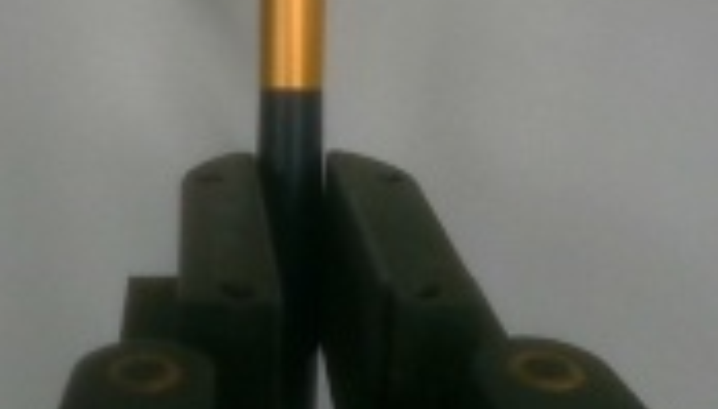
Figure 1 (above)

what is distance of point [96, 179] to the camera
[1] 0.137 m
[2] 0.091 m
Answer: 1
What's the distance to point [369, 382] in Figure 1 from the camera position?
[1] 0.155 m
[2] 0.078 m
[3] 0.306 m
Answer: 2
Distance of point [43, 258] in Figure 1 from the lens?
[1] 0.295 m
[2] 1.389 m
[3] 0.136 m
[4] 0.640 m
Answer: 3
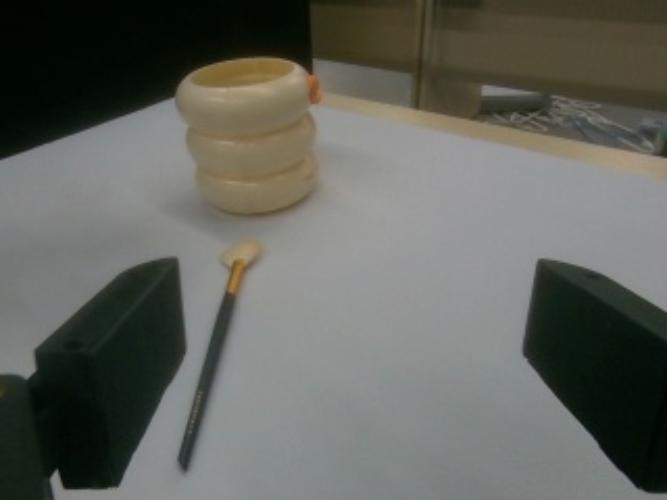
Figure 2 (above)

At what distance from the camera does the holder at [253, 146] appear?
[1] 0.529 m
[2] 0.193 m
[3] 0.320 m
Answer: 3
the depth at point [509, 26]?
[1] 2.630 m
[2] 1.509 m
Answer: 2
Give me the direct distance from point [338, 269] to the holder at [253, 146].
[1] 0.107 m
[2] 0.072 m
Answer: 1
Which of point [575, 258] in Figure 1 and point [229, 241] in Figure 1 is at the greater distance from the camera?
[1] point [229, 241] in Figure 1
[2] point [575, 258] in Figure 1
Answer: 2
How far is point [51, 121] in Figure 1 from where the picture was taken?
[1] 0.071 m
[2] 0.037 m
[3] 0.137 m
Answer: 3
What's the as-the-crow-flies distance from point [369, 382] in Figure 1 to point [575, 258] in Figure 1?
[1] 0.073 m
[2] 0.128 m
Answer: 1
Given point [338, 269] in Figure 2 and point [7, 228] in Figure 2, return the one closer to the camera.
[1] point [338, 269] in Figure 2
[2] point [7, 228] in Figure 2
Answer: 1
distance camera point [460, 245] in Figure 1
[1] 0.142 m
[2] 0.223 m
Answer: 1
